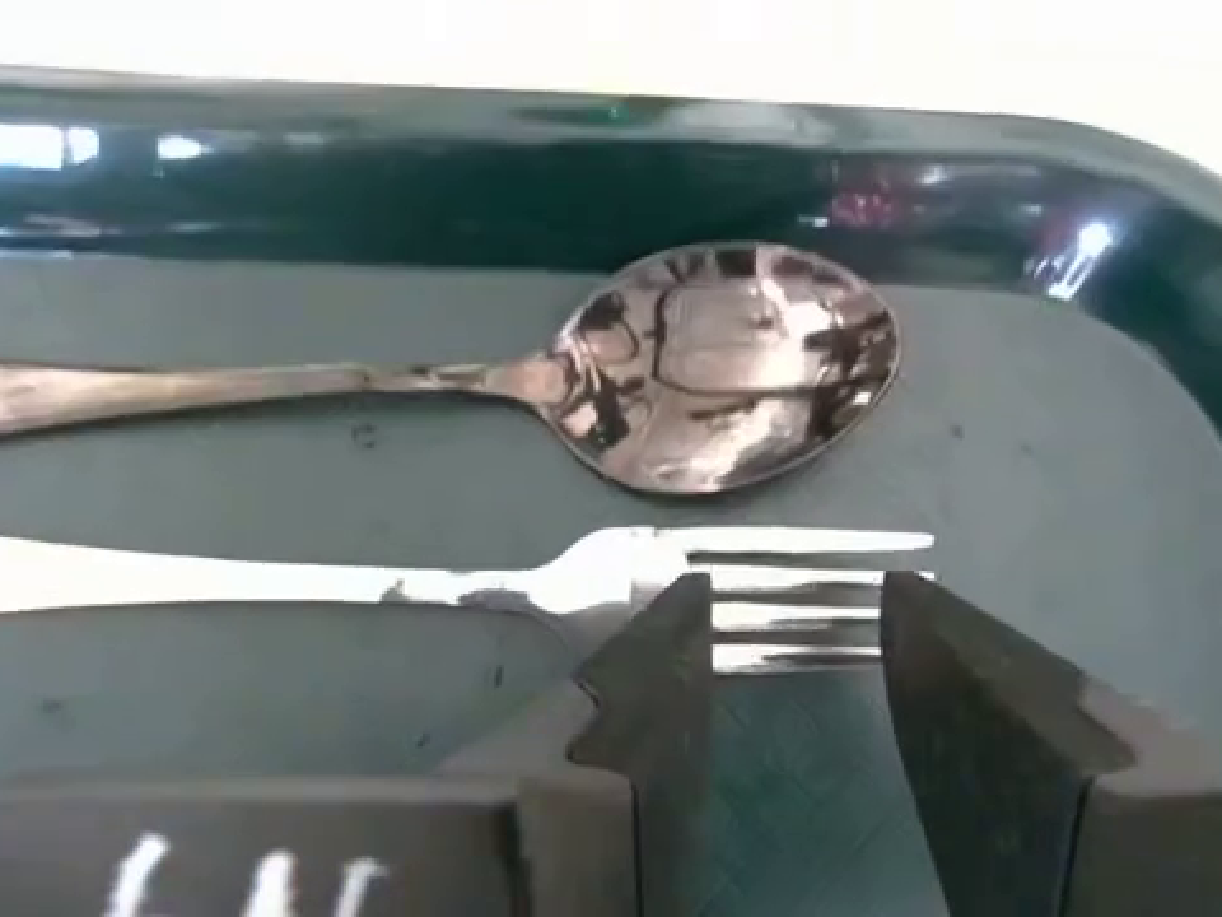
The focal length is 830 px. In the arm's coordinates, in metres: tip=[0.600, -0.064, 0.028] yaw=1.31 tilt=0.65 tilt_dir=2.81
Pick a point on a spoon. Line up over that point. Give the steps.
Spoon: pixel (714, 368)
Spot straight below the gripper: (782, 613)
Gap right in the picture: about -0.011 m
Gap up in the picture: about 0.036 m
Picture right, in the arm's axes = (cos(yaw), sin(yaw)) = (cos(1.31), sin(1.31)) = (0.258, 0.966)
Picture up, in the arm's axes = (-sin(yaw), cos(yaw)) = (-0.966, 0.258)
Move = gap right * picture right + gap up * picture up = -0.011 * (0.258, 0.966) + 0.036 * (-0.966, 0.258) = (-0.038, -0.001) m
Target = tip + move = (0.600, -0.064) + (-0.038, -0.001) = (0.562, -0.065) m
Distance to move = sqrt((-0.038)^2 + (-0.001)^2) = 0.038 m
Lined up before moving (within 0.02 m)? 0.038 >= 0.02, so no
